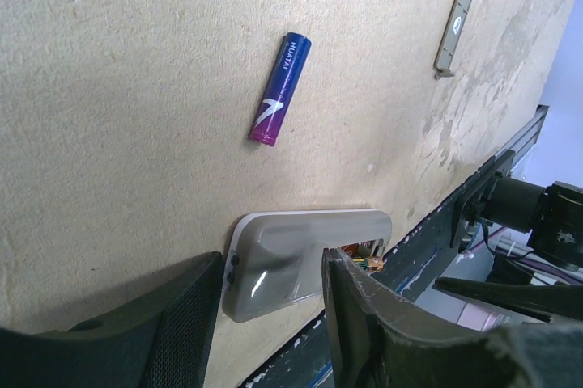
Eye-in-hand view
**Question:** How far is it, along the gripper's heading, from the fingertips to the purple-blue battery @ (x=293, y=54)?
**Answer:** Roughly 4.6 cm ahead of the tips.

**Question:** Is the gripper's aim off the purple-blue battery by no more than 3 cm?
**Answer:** No.

